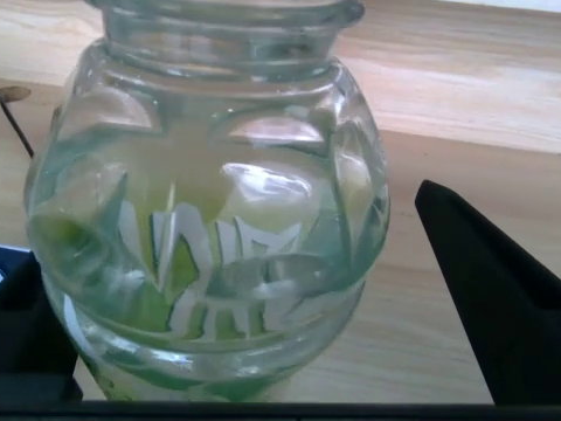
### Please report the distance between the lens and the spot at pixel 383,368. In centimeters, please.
23.1

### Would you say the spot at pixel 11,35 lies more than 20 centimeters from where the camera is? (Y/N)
Y

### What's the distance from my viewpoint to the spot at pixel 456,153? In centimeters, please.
43.6

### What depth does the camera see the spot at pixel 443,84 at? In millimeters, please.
429

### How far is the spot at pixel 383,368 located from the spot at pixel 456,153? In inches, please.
11.4

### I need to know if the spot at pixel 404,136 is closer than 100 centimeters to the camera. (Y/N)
Y

